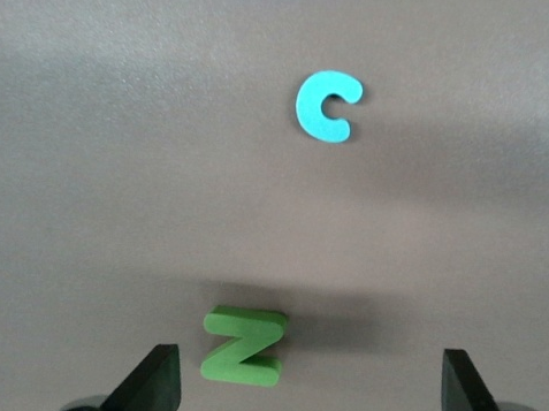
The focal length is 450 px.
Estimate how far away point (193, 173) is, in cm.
17.1
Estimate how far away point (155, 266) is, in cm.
17.9
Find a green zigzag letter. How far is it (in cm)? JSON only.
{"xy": [235, 362], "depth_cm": 17.9}
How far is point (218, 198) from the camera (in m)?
0.17
